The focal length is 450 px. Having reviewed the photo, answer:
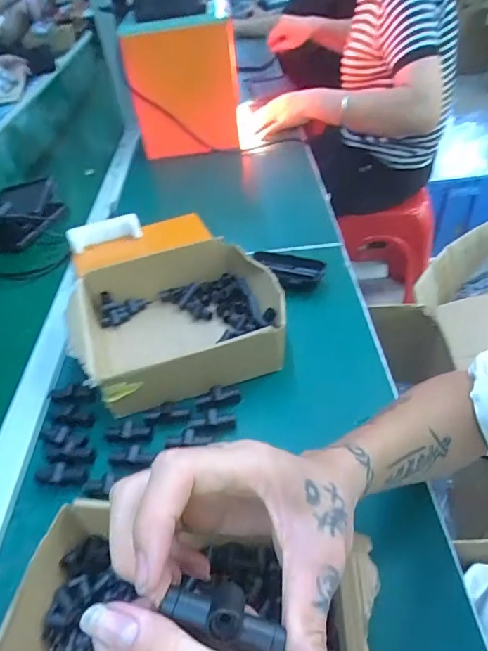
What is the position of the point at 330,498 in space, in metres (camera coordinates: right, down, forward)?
(0.042, 0.085, 0.211)

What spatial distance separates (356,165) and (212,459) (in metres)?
1.10

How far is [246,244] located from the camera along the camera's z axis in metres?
1.21

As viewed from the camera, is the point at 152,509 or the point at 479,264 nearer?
the point at 152,509

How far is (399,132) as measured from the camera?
3.526 feet

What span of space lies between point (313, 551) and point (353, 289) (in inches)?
19.28

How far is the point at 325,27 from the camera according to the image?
52.33 inches

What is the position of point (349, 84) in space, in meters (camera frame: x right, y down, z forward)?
(0.244, -0.549, 1.094)

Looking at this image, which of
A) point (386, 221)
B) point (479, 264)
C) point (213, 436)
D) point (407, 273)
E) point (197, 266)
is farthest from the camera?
point (407, 273)

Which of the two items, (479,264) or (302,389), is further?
(479,264)

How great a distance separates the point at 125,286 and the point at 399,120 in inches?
29.97

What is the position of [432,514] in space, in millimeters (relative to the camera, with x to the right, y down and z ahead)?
(164, 165, 377)

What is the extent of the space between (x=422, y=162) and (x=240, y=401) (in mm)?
938

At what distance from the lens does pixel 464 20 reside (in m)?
2.34

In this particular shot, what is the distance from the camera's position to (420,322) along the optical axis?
0.73 metres

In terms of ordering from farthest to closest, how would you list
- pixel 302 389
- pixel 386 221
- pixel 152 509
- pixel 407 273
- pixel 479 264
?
pixel 407 273 > pixel 386 221 > pixel 479 264 > pixel 302 389 > pixel 152 509

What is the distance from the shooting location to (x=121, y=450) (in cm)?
44.5

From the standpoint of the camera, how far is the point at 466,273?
95.6cm

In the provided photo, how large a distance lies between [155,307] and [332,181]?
71.3cm

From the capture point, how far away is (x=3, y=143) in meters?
2.30

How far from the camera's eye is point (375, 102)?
0.99 meters

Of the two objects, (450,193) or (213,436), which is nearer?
(213,436)

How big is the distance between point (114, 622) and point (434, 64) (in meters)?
1.10
